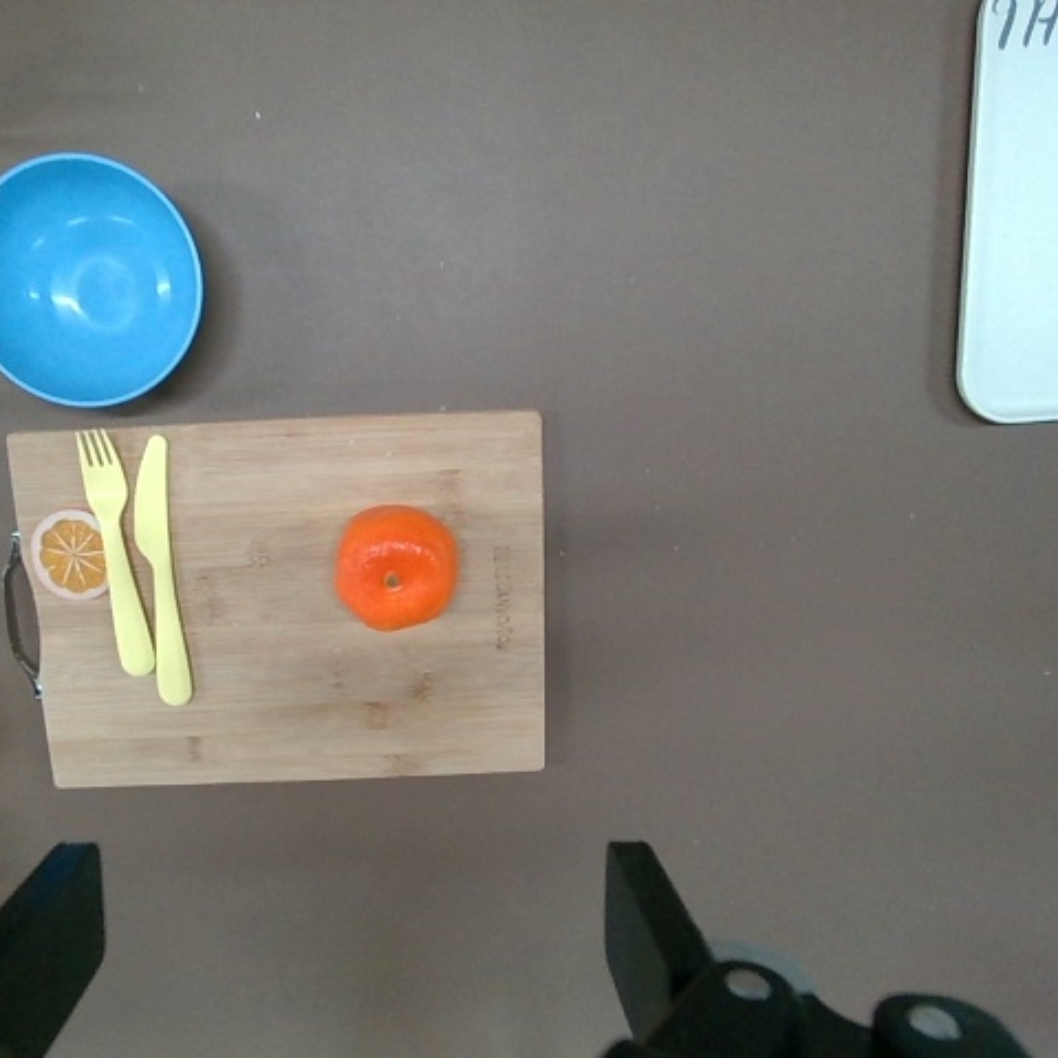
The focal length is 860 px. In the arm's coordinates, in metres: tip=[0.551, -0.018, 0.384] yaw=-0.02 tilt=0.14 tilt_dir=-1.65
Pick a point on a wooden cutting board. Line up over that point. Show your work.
Wooden cutting board: pixel (307, 695)
Going straight down, the gripper lands at: (398, 506)
Offset right in the picture: about -0.062 m
Offset up in the picture: about -0.127 m
Picture right, in the arm's axes = (cos(yaw), sin(yaw)) = (cos(-0.02), sin(-0.02)) = (1.000, -0.020)
Picture up, in the arm's axes = (-sin(yaw), cos(yaw)) = (0.020, 1.000)
Move = offset right * picture right + offset up * picture up = -0.062 * (1.000, -0.020) + (-0.127) * (0.020, 1.000) = (-0.065, -0.126) m
Target = tip + move = (0.551, -0.018) + (-0.065, -0.126) = (0.486, -0.144) m
Length of the move = sqrt((-0.065)^2 + (-0.126)^2) = 0.142 m
Lined up already (within 0.02 m)? 0.142 >= 0.02, so no
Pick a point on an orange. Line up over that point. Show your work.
Orange: pixel (395, 560)
Going straight down, the gripper lands at: (398, 506)
Offset right in the picture: about -0.002 m
Offset up in the picture: about -0.023 m
Picture right, in the arm's axes = (cos(yaw), sin(yaw)) = (cos(-0.02), sin(-0.02)) = (1.000, -0.020)
Picture up, in the arm's axes = (-sin(yaw), cos(yaw)) = (0.020, 1.000)
Move = offset right * picture right + offset up * picture up = -0.002 * (1.000, -0.020) + (-0.023) * (0.020, 1.000) = (-0.002, -0.023) m
Target = tip + move = (0.551, -0.018) + (-0.002, -0.023) = (0.549, -0.041) m
Length of the move = sqrt((-0.002)^2 + (-0.023)^2) = 0.023 m
Lined up already (within 0.02 m)? 0.023 >= 0.02, so no
